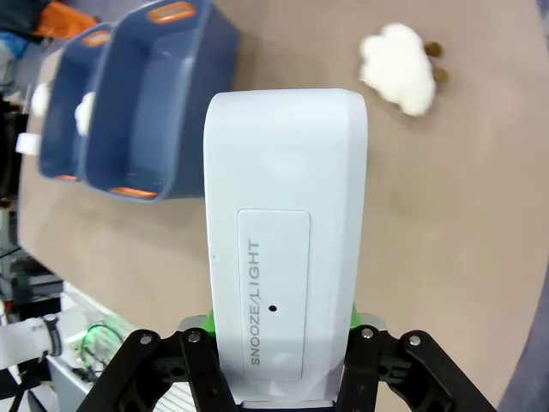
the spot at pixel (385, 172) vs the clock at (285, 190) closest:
the clock at (285, 190)
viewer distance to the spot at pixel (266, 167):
7.9 cm
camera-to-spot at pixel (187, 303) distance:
43.3 cm
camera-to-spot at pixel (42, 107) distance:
60.8 cm
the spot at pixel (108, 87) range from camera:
40.3 cm
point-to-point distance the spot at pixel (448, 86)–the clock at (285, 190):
31.5 cm
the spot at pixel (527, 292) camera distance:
25.2 cm
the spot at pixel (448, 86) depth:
29.0 cm
